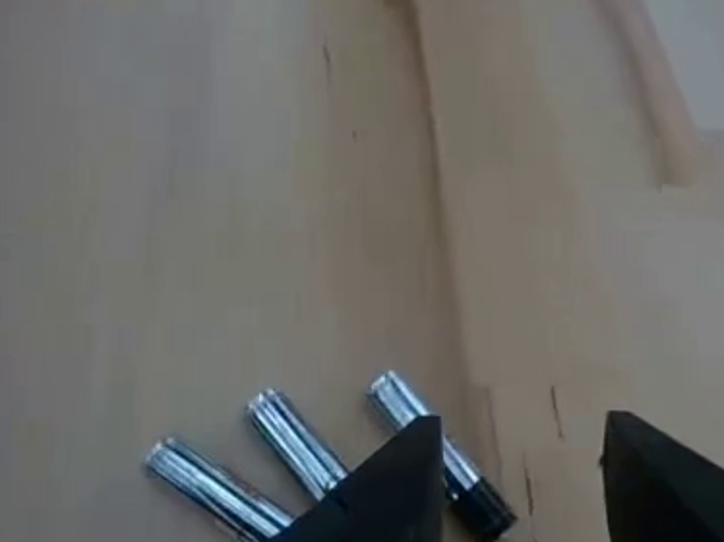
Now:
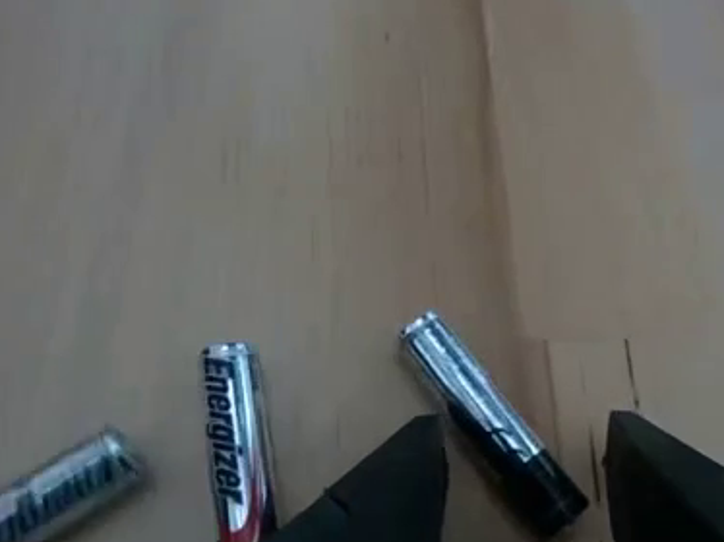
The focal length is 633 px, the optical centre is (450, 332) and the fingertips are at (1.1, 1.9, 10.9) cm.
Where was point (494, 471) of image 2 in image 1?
[452, 490]
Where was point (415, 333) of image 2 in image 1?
[379, 388]
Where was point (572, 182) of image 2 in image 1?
[506, 262]
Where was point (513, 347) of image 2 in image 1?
[462, 393]
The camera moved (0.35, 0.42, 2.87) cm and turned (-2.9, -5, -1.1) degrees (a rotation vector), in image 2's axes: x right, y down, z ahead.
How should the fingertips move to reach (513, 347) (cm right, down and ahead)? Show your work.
Match in image 1: (462, 393)
Lens distortion: small
Corrected for the turn = (462, 393) rotated by (2.9, 5, 1.1) degrees = (516, 362)
Disparity in y = 362 − 347 = 15 px
Pixels from centre = 362 − 332 = 30 px
Depth = (focal length × move down − pixels from centre × move ahead) ÷ disparity = (633 × 0.42 − 30 × 2.87) ÷ 15 = (265.86 − 86.1) ÷ 15 = 179.76 ÷ 15 = 12.0 cm
Right of the camera = (x − centre x) × depth ÷ focal length = (513 − 450) × 12.0 ÷ 633 = 1.2 cm
Down from the camera = (y − centre y) × depth ÷ focal length = (347 − 332) × 12.0 ÷ 633 = 0.3 cm
From the fingertips = (right, down, depth) − fingertips = (1.2, 0.3, 12.0) − (1.1, 1.9, 10.9) = (0.1, -1.6, 1.1) cm
Between the fingers? no
